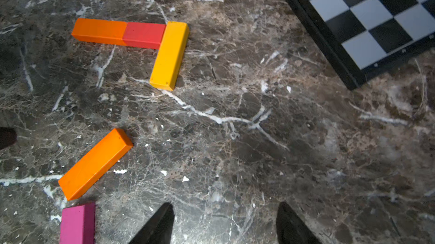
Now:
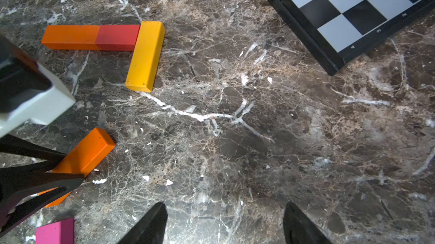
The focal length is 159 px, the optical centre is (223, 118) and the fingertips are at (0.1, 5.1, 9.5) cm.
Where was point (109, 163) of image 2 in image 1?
[130, 155]
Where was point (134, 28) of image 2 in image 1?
[160, 27]
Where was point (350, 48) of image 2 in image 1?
[374, 66]
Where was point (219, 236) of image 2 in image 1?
[230, 234]
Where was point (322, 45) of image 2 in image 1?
[344, 59]
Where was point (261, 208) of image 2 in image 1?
[272, 212]
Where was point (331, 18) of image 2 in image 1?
[356, 34]
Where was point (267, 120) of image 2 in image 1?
[283, 128]
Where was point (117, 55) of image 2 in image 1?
[142, 52]
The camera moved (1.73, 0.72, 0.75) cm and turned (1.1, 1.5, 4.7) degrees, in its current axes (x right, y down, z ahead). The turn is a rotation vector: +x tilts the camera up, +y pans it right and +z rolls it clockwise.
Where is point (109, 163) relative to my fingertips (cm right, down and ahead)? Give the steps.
Same point in image 1: (130, 155)
Lens distortion: small
Corrected for the turn = (130, 155) rotated by (-1.1, -1.5, -4.7) degrees = (127, 167)
Parallax in x = 127 − 109 = 18 px
Pixels from centre = 127 − 223 = -96 px
Depth = (focal length × move right − pixels from centre × move ahead) / parallax = (159 × 1.73 − (-96) × 0.75) / 18 = (275.07 − (-72)) / 18 = 347.07 / 18 = 19.3 cm
Right of the camera ≈ -13.9 cm
Down from the camera ≈ 5.1 cm
From the fingertips = (right, down, depth) − fingertips = (-13.9, 5.1, 19.3) − (0.1, 5.1, 9.5) = (-14.0, 0.0, 9.8) cm
Is that point where the fingertips would close? no
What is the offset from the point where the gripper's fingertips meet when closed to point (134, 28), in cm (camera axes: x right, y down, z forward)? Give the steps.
Same point in image 1: (160, 27)
Lens distortion: small
Corrected for the turn = (160, 27) rotated by (-1.1, -1.5, -4.7) degrees = (149, 36)
Parallax in x = 149 − 134 = 15 px
Pixels from centre = 149 − 223 = -74 px
Depth = (focal length × move right − pixels from centre × move ahead) / parallax = (159 × 1.73 − (-74) × 0.75) / 15 = (275.07 − (-55.5)) / 15 = 330.57 / 15 = 22.0 cm
Right of the camera ≈ -12.3 cm
Down from the camera ≈ -11.8 cm
From the fingertips = (right, down, depth) − fingertips = (-12.3, -11.8, 22.0) − (0.1, 5.1, 9.5) = (-12.4, -16.9, 12.5) cm
Is that point where the fingertips would close? no
